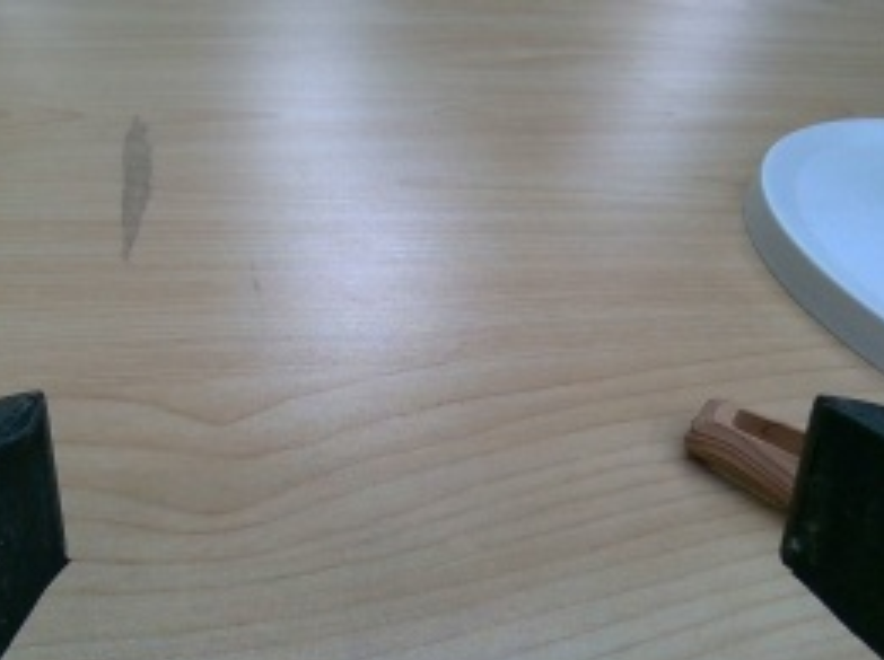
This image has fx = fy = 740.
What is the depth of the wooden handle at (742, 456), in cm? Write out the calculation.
Actual size ~ 1.6 cm
Endpoints: (732, 483), (759, 417)
Size in the image = sqrt((759 - 732)**2 + (483 - 417)**2) = 71 px
Depth = focal length * actual size / size in the image = 740 * 1.6 / 71 = 16.7 cm
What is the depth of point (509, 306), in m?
0.207
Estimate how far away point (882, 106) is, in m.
0.354
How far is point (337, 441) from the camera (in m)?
0.164
